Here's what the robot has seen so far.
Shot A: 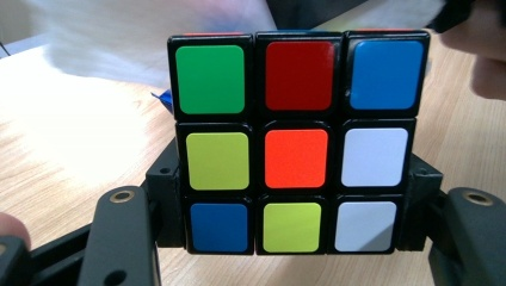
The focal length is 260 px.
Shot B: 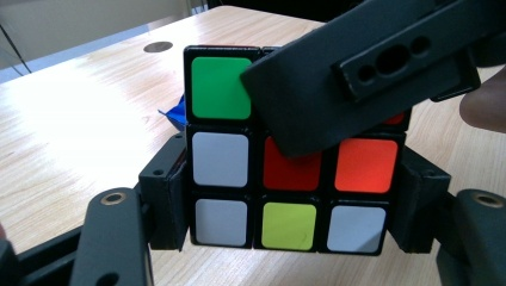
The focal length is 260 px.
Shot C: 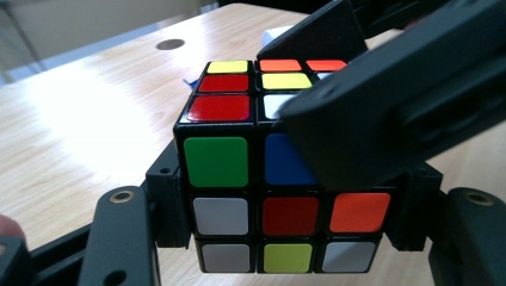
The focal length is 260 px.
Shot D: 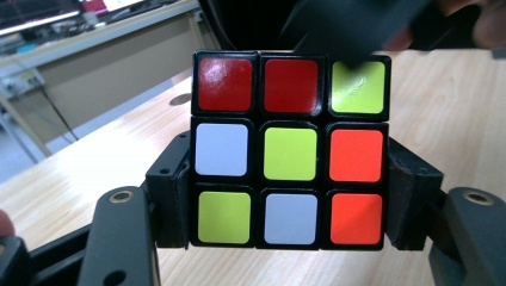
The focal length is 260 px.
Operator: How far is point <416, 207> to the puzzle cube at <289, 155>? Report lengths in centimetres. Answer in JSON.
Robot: {"value_cm": 3.8}
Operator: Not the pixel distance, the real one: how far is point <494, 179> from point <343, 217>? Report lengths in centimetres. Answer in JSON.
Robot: {"value_cm": 19.8}
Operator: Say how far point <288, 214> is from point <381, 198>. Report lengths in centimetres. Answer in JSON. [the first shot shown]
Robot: {"value_cm": 2.7}
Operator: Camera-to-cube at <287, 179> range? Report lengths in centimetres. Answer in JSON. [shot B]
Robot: {"value_cm": 7.4}
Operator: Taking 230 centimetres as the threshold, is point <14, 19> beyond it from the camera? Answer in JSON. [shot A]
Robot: {"value": false}
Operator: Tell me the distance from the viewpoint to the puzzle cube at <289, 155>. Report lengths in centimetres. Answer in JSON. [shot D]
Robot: {"value_cm": 8.1}
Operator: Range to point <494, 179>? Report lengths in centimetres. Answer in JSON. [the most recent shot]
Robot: {"value_cm": 19.9}
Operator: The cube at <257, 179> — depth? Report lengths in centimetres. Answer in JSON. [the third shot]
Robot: {"value_cm": 7.0}
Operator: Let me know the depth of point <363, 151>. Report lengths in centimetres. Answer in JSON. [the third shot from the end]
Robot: {"value_cm": 7.0}
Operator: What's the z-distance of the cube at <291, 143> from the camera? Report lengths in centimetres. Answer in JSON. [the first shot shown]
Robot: {"value_cm": 6.9}
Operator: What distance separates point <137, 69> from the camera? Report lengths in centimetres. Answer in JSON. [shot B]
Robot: {"value_cm": 37.9}
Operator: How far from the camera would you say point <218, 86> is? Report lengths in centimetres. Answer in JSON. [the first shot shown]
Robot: {"value_cm": 6.6}
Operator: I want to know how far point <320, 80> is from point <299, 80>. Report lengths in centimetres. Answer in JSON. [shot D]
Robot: {"value_cm": 0.6}
